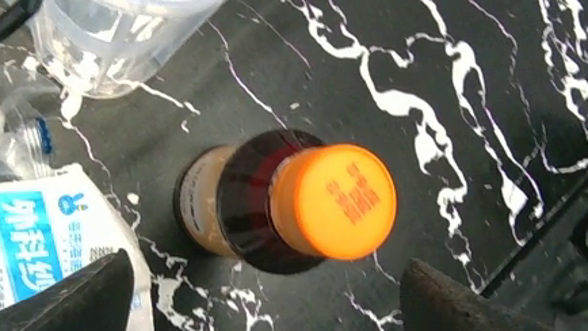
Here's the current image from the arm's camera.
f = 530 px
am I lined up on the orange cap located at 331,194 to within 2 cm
no
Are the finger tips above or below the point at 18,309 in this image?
above
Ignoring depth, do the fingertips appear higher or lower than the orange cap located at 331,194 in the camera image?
lower
